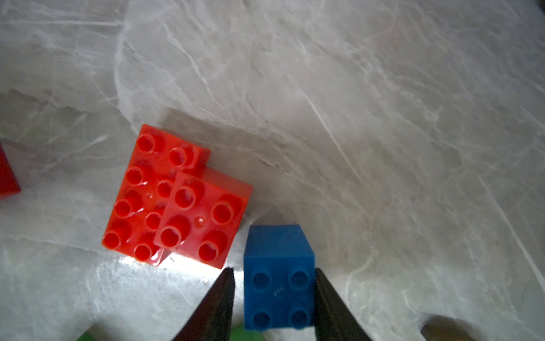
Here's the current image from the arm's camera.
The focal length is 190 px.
| range to the blue square brick at (278, 283) from gripper tips | 1.5 cm |
